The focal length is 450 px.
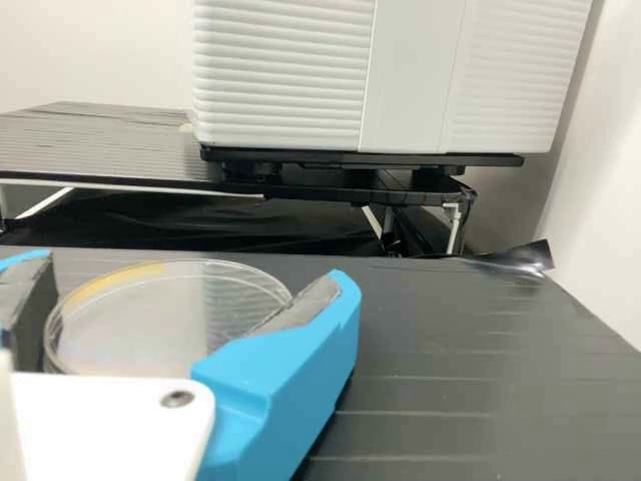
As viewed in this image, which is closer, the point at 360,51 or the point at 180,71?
the point at 360,51

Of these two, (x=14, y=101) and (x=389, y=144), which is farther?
(x=14, y=101)

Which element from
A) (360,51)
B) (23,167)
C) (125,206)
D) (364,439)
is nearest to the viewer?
(364,439)

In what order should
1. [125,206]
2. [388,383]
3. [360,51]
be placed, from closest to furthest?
[388,383]
[360,51]
[125,206]

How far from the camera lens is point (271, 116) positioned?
1.115 feet

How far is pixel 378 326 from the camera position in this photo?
0.188 meters

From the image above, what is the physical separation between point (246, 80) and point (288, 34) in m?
0.044

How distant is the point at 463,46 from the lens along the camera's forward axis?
1.142 ft

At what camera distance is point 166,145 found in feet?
1.868

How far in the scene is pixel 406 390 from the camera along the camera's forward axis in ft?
0.499

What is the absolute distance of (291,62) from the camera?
32.9cm

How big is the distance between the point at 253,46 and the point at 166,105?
796mm

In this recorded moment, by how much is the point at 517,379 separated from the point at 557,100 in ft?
1.025

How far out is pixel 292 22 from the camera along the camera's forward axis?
1.045ft

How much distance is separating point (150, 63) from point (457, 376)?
3.395ft

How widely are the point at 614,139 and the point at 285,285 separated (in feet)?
1.008

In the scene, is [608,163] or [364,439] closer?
[364,439]

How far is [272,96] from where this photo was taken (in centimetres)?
33.4

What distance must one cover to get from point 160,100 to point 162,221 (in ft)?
1.248

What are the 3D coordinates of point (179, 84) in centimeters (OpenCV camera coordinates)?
(-31.6, -34.9, 102.2)

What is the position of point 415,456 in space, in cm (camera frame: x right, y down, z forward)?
(2.6, 6.0, 12.7)

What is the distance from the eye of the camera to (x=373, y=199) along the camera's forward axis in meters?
0.417

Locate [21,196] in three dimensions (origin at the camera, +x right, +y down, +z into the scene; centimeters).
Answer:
(-50.7, -7.3, 77.1)
